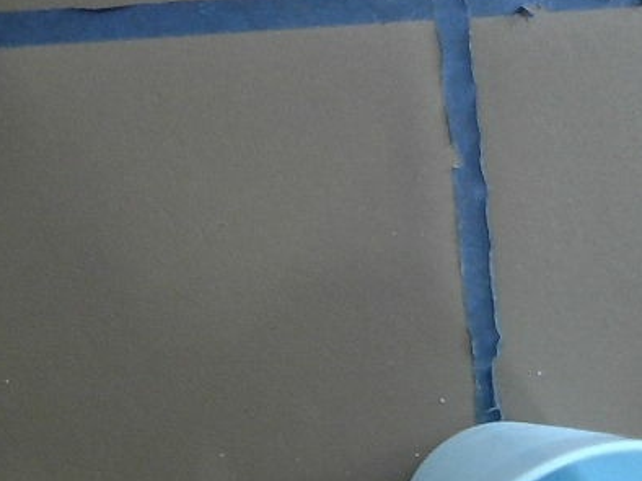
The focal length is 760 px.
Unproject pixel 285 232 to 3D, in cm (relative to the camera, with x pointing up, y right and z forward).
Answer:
(0.2, -0.9, 20.7)

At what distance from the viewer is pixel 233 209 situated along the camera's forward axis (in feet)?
0.679

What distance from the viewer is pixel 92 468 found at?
202 millimetres

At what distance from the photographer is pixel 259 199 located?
20.8 centimetres

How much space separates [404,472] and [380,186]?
7.8 cm

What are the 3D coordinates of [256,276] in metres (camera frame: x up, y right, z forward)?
(-0.010, -0.017, 0.206)

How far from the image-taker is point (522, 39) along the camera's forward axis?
0.213 m

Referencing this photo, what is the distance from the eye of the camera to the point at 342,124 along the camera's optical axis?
0.210m

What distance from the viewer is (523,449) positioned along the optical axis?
0.587ft

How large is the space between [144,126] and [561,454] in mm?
135

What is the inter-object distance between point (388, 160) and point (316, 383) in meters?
0.064

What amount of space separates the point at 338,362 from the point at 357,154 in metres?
0.057

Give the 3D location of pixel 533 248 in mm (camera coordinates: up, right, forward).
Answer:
(-2, 60, 209)

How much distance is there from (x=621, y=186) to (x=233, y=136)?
0.362 ft

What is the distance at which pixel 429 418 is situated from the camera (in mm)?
205

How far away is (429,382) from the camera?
0.206 m

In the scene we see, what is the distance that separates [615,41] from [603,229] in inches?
2.15

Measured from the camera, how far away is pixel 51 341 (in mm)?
203
